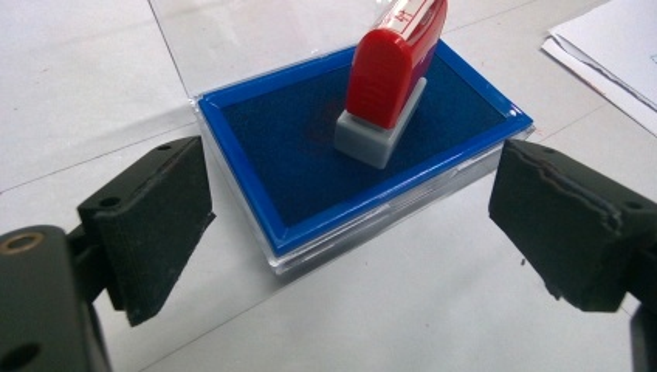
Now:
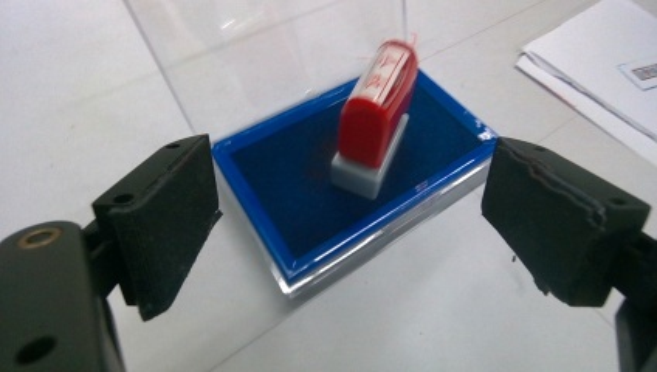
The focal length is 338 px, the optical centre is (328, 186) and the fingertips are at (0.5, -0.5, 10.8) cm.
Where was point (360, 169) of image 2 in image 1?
[370, 130]
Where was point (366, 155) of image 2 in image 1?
[379, 112]
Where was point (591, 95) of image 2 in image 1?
[622, 84]
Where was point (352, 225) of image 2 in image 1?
[355, 195]
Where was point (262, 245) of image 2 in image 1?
[249, 211]
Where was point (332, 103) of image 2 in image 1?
[340, 65]
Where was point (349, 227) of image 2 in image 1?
[351, 197]
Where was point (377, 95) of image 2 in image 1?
[401, 30]
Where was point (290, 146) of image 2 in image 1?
[290, 105]
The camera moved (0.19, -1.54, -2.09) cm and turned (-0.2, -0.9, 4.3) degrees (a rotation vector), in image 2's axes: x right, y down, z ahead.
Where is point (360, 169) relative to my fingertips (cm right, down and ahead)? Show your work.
In image 1: (370, 130)
Lens distortion: small
With the camera's turn undone = (370, 130) rotated by (0.2, 0.9, -4.3) degrees = (371, 125)
Parallax in y = 125 − 169 = -44 px
Pixels from centre = 125 − 186 = -61 px
Depth = (focal length × move down − pixels from centre × move ahead) ÷ parallax = (338 × (-1.54) − (-61) × (-2.09)) ÷ (-44) = (-520.52 − 127.49) ÷ (-44) = -648.01 ÷ (-44) = 14.7 cm
Right of the camera = (x − centre x) × depth ÷ focal length = (360 − 328) × 14.7 ÷ 338 = 1.4 cm
Down from the camera = (y − centre y) × depth ÷ focal length = (169 − 186) × 14.7 ÷ 338 = -0.7 cm
From the fingertips = (right, down, depth) − fingertips = (1.4, -0.7, 14.7) − (0.5, -0.5, 10.8) = (0.9, -0.2, 3.9) cm
Would closing now pinch that exact spot? no
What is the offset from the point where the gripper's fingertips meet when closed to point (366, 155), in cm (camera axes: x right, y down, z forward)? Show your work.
In image 1: (379, 112)
Lens distortion: small
With the camera's turn undone = (379, 112) rotated by (0.2, 0.9, -4.3) degrees = (379, 107)
Parallax in y = 107 − 155 = -48 px
Pixels from centre = 107 − 186 = -79 px
Depth = (focal length × move down − pixels from centre × move ahead) ÷ parallax = (338 × (-1.54) − (-79) × (-2.09)) ÷ (-48) = (-520.52 − 165.11) ÷ (-48) = -685.63 ÷ (-48) = 14.3 cm
Right of the camera = (x − centre x) × depth ÷ focal length = (366 − 328) × 14.3 ÷ 338 = 1.6 cm
Down from the camera = (y − centre y) × depth ÷ focal length = (155 − 186) × 14.3 ÷ 338 = -1.3 cm
From the fingertips = (right, down, depth) − fingertips = (1.6, -1.3, 14.3) − (0.5, -0.5, 10.8) = (1.1, -0.8, 3.5) cm
Would closing now pinch that exact spot? no
